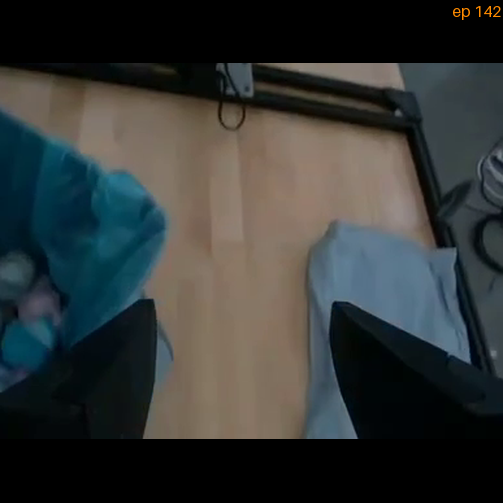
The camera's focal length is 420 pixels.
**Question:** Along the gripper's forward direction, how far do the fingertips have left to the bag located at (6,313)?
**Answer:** 9.5 in in the pointing direction.

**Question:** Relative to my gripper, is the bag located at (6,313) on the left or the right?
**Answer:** It's left for the bag located at (6,313).

